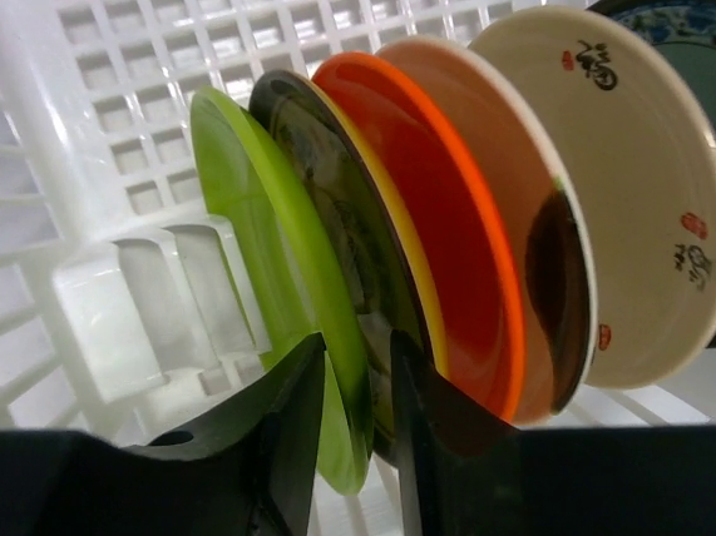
[INFO] pixel of the orange-red plate: 435,201
[INFO] sensor-to-spot at 616,241 distance: 17.8 cm
[INFO] camera depth of the spot at 537,358: 14.5 cm
[INFO] green plate (x, y): 253,226
[INFO] peach-tinted plate visible: 1
